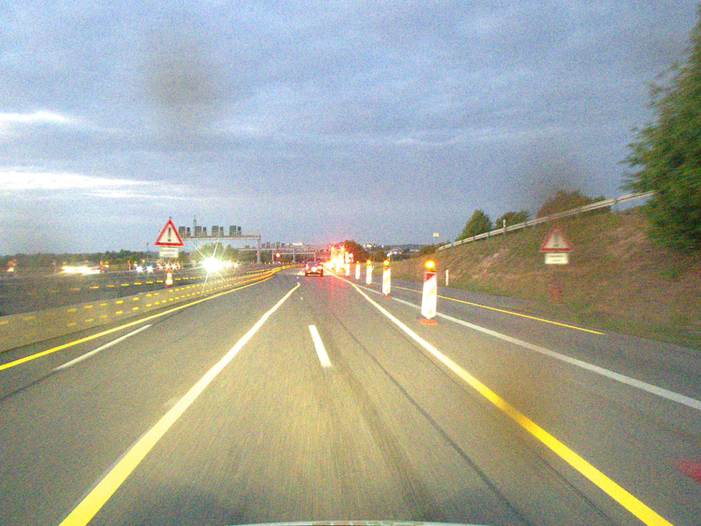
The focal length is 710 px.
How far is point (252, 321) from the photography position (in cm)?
1743

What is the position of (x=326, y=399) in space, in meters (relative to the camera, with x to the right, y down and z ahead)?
(-0.26, 1.42, 7.70)

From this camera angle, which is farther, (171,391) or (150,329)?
(150,329)

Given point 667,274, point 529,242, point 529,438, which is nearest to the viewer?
point 529,438

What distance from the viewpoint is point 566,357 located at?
11.6 metres

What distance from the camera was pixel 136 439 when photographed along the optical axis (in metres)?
5.98

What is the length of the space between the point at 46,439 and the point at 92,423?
0.60 meters

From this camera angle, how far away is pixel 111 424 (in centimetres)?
646

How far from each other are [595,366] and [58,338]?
9.59 meters

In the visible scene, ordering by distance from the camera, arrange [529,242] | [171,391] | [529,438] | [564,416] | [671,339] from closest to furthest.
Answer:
[529,438] → [564,416] → [171,391] → [671,339] → [529,242]

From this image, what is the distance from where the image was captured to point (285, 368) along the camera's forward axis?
978cm

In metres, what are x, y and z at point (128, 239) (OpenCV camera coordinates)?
(-8.49, -0.87, 26.84)

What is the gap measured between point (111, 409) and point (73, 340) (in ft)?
20.9

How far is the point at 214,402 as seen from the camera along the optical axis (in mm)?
7524

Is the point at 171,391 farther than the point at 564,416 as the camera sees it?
Yes

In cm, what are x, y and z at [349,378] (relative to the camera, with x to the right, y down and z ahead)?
(-1, 141, 907)

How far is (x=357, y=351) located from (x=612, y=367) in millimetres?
3964

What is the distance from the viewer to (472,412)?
7237mm

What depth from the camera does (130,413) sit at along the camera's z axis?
6855 mm

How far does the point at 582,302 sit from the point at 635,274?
81.7 inches

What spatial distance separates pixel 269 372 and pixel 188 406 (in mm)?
2354

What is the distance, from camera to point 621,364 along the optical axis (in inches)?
424

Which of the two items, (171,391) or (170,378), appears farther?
(170,378)
